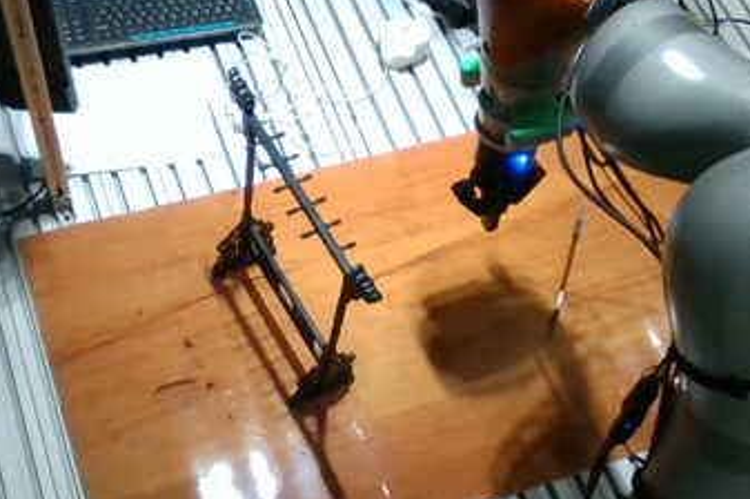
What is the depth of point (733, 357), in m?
0.80
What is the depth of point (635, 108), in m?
0.88
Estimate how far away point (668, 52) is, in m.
0.87
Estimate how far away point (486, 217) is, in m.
1.32
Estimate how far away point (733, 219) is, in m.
0.75
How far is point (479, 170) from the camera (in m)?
1.25
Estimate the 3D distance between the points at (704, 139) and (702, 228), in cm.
13.6
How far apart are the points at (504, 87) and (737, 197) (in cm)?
41.3
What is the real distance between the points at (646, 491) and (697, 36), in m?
0.41
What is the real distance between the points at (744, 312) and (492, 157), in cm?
50.2
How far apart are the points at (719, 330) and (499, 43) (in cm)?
43.2
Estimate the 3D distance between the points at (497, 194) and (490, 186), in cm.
1.7
